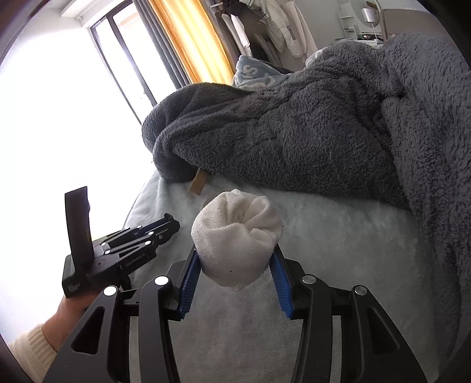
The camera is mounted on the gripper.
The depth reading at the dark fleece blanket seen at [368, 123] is 175 mm.
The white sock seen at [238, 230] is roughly 54 mm across.
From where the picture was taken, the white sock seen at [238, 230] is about 106 mm away.
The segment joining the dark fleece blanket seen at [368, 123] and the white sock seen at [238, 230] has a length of 223 mm.
